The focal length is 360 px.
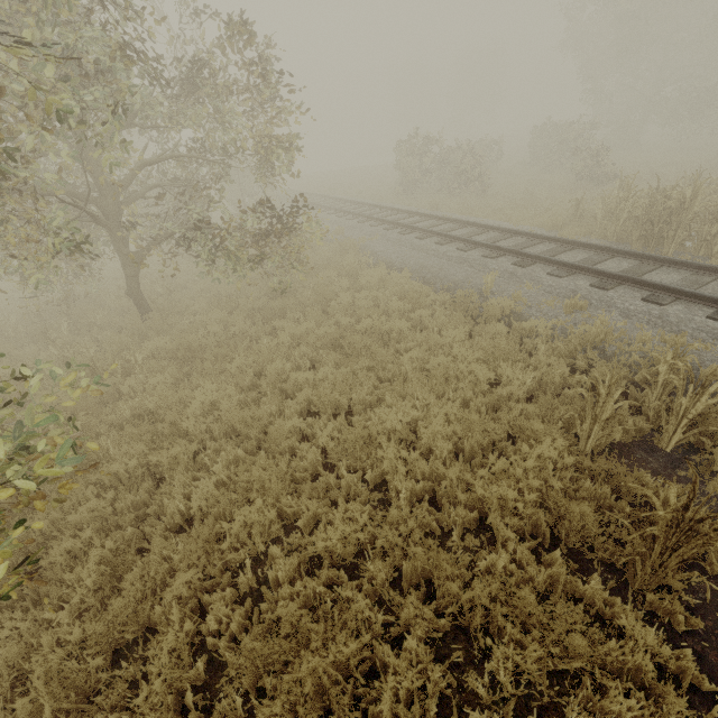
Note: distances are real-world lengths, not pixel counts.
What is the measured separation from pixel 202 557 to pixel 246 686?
125cm

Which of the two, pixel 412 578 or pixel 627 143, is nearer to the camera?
pixel 412 578

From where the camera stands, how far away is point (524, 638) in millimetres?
3018

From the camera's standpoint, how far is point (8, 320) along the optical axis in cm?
1038

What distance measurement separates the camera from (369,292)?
33.4 feet

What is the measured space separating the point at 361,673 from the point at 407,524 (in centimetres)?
135

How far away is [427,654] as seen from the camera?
300 centimetres

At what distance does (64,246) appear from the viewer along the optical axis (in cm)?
485

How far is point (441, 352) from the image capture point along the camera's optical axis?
23.0 ft

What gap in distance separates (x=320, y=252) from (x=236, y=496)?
9934 millimetres

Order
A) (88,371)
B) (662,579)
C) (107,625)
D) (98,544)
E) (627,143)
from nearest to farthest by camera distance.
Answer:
(662,579), (107,625), (98,544), (88,371), (627,143)

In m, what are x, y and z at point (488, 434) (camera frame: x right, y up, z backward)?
(1.78, -1.04, -4.93)

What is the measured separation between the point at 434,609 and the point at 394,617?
1.44 feet

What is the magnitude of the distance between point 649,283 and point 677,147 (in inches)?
1098

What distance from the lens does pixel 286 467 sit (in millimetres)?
4941

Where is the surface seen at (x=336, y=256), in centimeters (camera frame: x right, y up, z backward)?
(-84, 373, -1304)

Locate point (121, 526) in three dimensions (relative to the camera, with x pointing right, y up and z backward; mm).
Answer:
(-3054, -2159, -4621)

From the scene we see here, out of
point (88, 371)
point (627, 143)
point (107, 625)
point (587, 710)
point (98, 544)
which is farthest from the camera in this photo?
point (627, 143)

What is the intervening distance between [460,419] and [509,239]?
8108 millimetres

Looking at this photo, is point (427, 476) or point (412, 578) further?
point (427, 476)

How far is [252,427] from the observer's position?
587cm

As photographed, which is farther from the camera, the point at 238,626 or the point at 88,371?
the point at 88,371

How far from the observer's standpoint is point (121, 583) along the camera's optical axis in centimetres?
373
